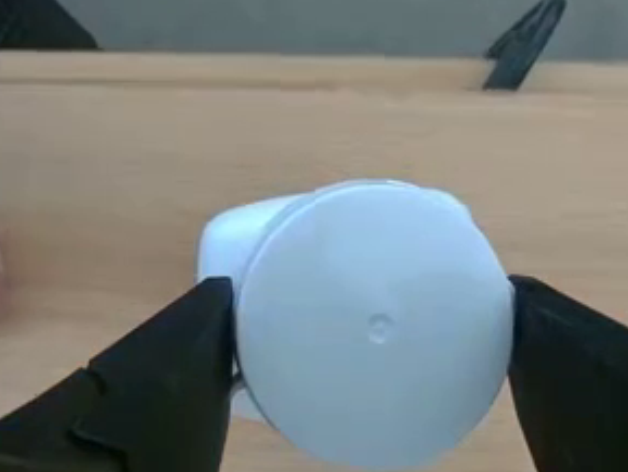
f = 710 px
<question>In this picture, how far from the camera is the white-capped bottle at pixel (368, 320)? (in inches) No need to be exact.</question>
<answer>About 4 inches from the camera.</answer>
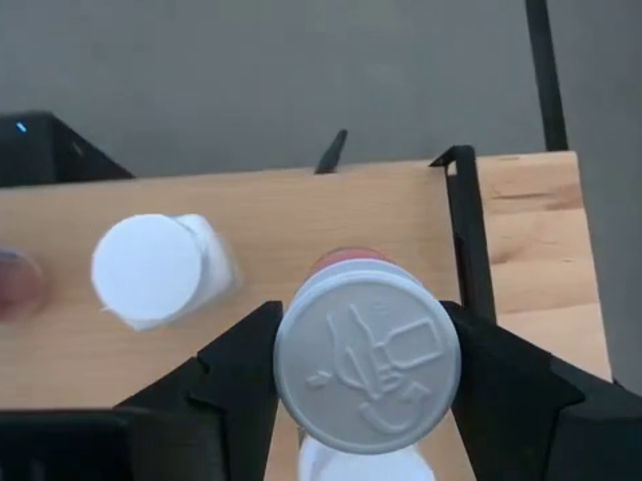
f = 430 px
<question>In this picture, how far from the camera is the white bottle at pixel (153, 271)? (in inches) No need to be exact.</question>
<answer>About 6 inches from the camera.</answer>
